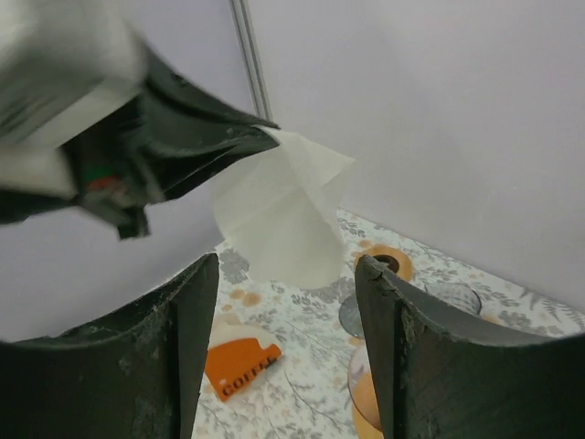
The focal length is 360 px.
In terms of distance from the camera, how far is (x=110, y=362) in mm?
61

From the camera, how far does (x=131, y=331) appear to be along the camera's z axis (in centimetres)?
7.3

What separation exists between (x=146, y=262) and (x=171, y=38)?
505 millimetres

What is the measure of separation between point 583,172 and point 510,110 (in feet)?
0.429

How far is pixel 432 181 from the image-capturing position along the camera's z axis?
0.688 metres

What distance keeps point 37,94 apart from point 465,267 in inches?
30.17

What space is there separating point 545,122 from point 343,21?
0.375 meters

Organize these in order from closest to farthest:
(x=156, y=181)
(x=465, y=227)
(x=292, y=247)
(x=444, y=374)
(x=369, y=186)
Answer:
(x=444, y=374)
(x=156, y=181)
(x=292, y=247)
(x=465, y=227)
(x=369, y=186)

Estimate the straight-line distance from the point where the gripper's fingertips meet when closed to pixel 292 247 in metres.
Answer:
0.097

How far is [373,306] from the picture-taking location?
121 mm

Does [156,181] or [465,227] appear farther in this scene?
[465,227]

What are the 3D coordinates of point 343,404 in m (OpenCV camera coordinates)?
(0.081, 0.284, 0.549)

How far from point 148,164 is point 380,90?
23.88 inches

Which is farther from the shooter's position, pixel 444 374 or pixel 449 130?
pixel 449 130

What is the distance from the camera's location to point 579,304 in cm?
60.0

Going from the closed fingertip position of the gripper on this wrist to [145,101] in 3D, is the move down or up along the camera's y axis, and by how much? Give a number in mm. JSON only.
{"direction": "up", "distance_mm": 59}

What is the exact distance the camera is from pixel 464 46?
1.713ft

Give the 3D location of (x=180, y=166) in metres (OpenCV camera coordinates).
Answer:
(-0.058, -0.028, 0.188)

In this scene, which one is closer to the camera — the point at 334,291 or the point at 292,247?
the point at 292,247

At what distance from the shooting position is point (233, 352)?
54.8 centimetres

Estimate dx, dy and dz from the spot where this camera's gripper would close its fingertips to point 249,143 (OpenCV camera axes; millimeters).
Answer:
(-21, -61, 49)

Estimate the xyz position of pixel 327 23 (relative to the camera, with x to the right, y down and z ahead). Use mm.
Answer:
(69, -373, 672)

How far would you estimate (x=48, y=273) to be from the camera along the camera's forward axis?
2.375ft

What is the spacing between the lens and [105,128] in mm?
116

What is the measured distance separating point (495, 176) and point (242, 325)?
530mm

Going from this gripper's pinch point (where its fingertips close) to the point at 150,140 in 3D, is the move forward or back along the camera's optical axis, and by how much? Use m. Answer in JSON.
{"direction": "back", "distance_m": 0.026}

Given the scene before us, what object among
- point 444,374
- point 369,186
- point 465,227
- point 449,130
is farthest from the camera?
point 369,186
